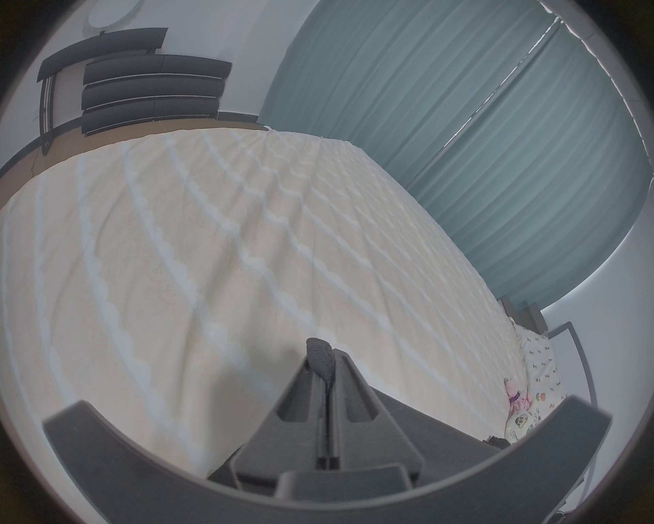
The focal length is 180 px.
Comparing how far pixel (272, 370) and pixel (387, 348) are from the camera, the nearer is pixel (272, 370).
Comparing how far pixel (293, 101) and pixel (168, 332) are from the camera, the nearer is pixel (168, 332).
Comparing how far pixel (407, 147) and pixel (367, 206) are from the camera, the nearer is pixel (367, 206).
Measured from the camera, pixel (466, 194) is 1.002 meters away.
